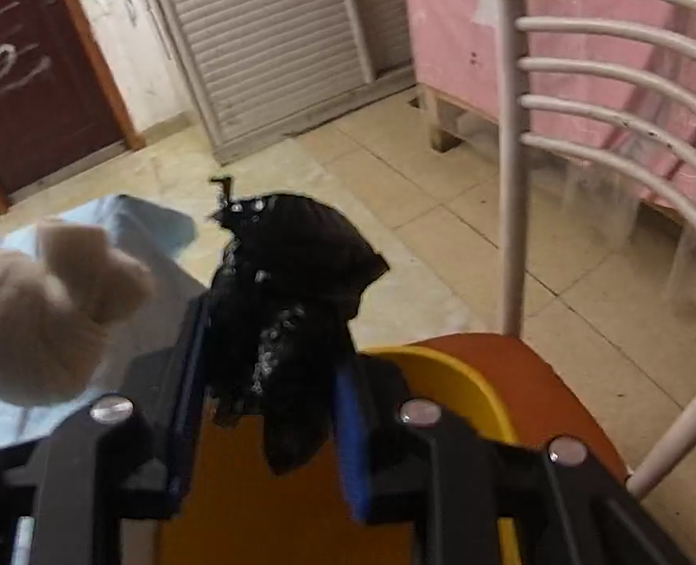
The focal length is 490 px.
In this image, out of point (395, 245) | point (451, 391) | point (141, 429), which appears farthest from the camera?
point (395, 245)

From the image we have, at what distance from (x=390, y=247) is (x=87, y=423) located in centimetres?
135.5

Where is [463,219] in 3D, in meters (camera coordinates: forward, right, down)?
(1.428, 0.342, -0.176)

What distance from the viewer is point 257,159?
6.392 feet

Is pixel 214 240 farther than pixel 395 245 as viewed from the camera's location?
Yes

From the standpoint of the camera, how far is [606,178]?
1035 millimetres

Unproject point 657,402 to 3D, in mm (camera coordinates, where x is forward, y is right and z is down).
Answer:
(879, 663, 277)

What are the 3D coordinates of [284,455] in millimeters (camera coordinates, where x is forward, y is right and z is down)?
(114, -14, 42)

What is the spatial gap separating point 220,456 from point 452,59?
1.32m

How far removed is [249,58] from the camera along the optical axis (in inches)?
68.92

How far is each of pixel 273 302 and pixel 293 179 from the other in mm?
1721

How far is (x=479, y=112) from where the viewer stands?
1.38 m

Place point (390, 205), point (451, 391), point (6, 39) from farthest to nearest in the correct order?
point (6, 39) > point (390, 205) > point (451, 391)

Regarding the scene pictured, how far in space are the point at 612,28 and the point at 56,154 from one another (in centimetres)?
256.9

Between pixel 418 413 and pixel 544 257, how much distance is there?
1264mm

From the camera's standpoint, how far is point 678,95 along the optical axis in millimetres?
273

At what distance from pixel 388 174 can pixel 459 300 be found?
2.086 feet

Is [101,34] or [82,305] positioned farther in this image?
[101,34]

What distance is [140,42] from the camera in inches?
79.69

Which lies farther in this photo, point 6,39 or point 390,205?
point 6,39

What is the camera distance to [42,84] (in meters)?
1.93

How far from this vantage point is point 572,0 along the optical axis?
908 mm

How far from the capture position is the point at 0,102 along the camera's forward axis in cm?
187.0
